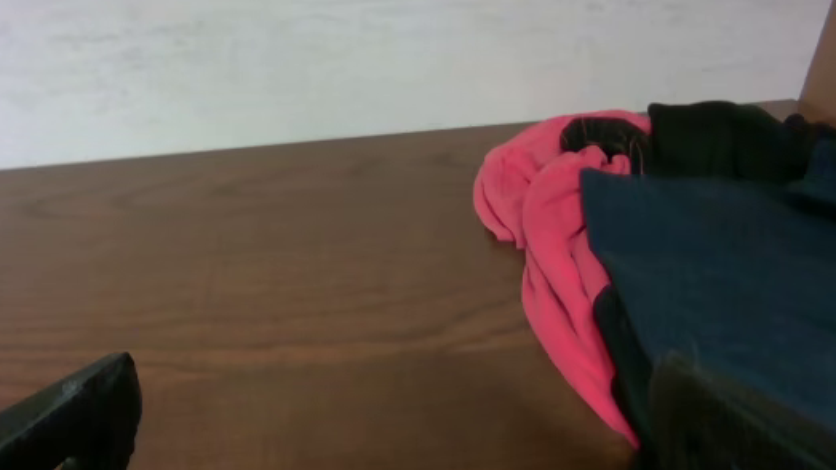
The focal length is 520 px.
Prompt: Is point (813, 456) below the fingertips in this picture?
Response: Yes.

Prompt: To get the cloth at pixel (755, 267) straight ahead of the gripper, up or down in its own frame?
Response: Move the gripper down.

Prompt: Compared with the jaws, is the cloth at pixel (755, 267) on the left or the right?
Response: I'm going with right.

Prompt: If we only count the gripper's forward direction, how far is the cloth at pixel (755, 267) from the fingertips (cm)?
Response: Around 21 centimeters to go.

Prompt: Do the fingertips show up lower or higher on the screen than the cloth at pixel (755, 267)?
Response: The fingertips are lower in the photo.

